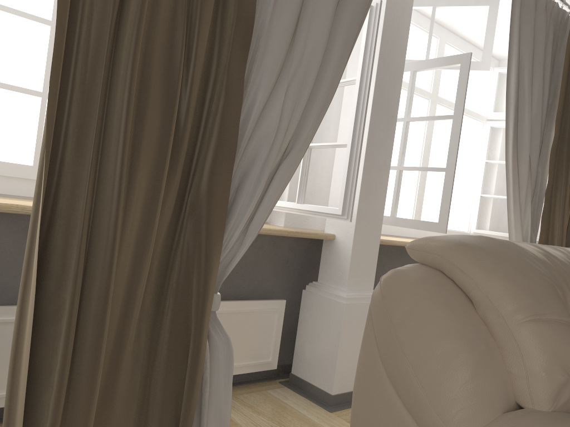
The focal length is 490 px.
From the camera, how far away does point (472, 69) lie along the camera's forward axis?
9.12 ft

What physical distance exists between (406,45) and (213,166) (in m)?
1.56

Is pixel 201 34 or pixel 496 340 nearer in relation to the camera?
pixel 496 340

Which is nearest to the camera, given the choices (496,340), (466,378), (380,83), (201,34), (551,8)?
(466,378)

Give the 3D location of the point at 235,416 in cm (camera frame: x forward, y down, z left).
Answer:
(208, 86, 21)

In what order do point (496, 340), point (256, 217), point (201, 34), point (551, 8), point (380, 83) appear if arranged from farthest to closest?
point (551, 8)
point (380, 83)
point (256, 217)
point (201, 34)
point (496, 340)

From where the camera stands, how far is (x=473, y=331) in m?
1.16

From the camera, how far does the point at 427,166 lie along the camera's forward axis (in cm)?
348

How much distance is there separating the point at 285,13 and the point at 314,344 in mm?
1559

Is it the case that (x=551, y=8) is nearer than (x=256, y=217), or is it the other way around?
(x=256, y=217)

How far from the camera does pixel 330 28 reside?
1615 mm

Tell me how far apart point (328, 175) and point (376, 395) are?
1620mm

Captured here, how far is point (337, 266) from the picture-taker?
2430 millimetres

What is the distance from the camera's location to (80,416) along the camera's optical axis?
114 centimetres

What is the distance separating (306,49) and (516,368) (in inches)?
43.5

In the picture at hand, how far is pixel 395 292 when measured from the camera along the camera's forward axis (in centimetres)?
127

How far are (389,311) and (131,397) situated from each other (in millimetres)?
724

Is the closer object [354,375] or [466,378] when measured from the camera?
[466,378]

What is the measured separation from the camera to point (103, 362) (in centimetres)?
116

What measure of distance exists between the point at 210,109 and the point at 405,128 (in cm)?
159

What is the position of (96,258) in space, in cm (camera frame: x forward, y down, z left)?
(115, 11, 44)

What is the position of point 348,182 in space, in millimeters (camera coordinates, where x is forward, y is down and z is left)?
(2030, -127, -262)

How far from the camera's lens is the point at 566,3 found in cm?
273
